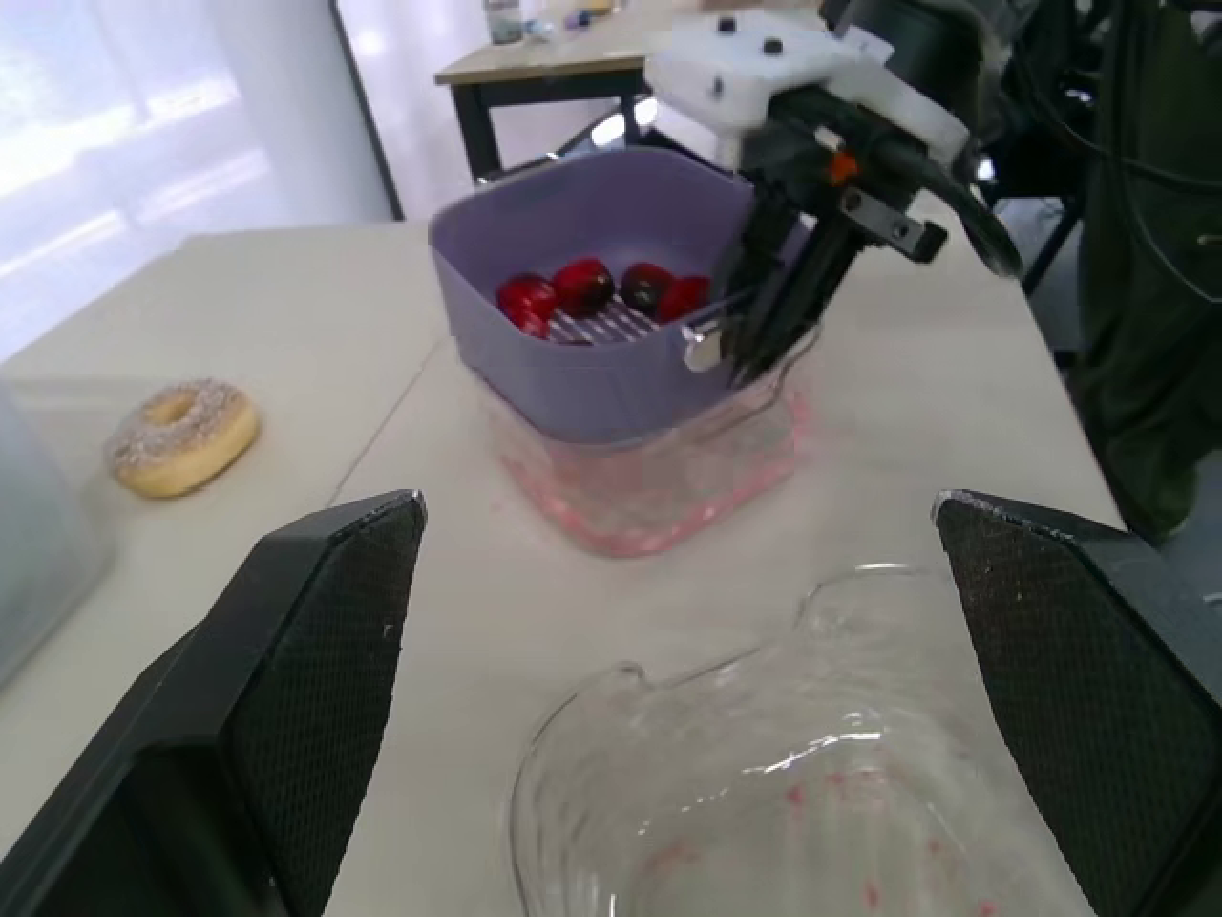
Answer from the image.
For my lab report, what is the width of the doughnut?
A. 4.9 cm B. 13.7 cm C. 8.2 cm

C

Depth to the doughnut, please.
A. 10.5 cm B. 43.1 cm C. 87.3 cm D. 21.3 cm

B

